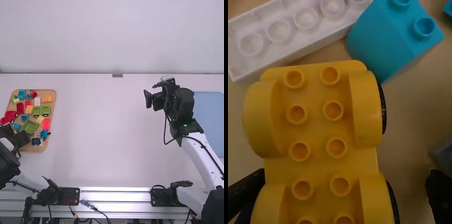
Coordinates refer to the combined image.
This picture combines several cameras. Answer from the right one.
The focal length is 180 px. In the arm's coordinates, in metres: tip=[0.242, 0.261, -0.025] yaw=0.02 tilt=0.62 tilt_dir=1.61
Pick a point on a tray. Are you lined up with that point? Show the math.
Tray: pixel (412, 112)
Going straight down, the gripper lands at: (347, 179)
Error right in the picture ≈ 0.038 m
Error up in the picture ≈ 0.036 m
Picture right, in the arm's axes = (cos(yaw), sin(yaw)) = (cos(0.02), sin(0.02)) = (1.000, 0.020)
Picture up, in the arm's axes = (-sin(yaw), cos(yaw)) = (-0.020, 1.000)
Move = error right · picture right + error up · picture up = 0.038 · (1.000, 0.020) + 0.036 · (-0.020, 1.000) = (0.037, 0.037) m
New position = tip + move = (0.242, 0.261) + (0.037, 0.037) = (0.279, 0.298) m
Distance to move = √(0.037² + 0.037²) = 0.052 m
Lined up (within 0.02 m)? 0.052 ≥ 0.02, so no
